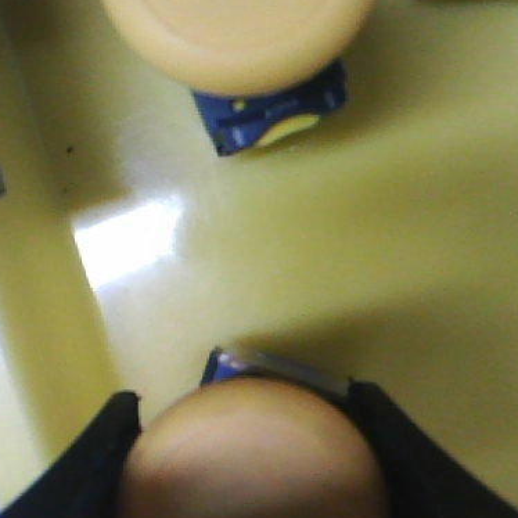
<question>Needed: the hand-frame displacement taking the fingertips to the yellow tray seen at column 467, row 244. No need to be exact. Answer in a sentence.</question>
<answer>Reaching the yellow tray seen at column 467, row 244 means the fingers travel 5 centimeters right, 2 centimeters up and 6 centimeters forward.</answer>
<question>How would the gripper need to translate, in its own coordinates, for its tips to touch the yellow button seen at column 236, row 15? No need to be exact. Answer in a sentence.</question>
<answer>The displacement from the fingertips to the yellow button seen at column 236, row 15 in the end-effector frame is 0 centimeters left, 7 centimeters up and 0 centimeters back.</answer>
